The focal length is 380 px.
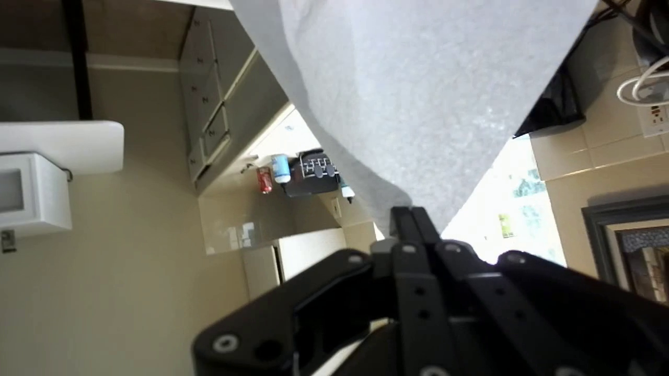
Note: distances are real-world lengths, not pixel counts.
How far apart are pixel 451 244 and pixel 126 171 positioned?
2.350 m

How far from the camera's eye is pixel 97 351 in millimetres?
1889

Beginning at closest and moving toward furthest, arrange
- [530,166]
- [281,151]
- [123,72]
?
1. [530,166]
2. [281,151]
3. [123,72]

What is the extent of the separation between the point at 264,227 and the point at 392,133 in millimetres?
2340

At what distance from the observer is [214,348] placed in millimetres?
83

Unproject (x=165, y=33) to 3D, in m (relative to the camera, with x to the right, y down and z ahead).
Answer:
(-0.982, -0.898, 2.198)

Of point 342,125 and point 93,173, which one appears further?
point 93,173

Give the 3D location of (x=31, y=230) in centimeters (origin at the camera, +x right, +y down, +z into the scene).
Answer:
(-134.9, 18.1, 169.1)

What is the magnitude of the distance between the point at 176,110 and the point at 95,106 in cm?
41.9

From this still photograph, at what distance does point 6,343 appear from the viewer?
68.47 inches

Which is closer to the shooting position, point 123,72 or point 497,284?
point 497,284

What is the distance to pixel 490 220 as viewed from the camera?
128.0cm

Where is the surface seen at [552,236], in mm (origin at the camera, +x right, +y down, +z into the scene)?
(623, 137, 1111)

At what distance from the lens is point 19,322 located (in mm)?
1775

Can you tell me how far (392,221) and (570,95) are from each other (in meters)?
0.989

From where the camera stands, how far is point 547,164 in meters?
1.095

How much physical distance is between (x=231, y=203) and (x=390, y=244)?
2.339 meters

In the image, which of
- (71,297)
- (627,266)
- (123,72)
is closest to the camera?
(627,266)

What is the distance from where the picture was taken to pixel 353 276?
111 millimetres

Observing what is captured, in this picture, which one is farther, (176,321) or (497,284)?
(176,321)

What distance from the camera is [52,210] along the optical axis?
1666 millimetres

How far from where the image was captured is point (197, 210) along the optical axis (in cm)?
227.3

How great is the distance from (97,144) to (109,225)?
0.553 metres
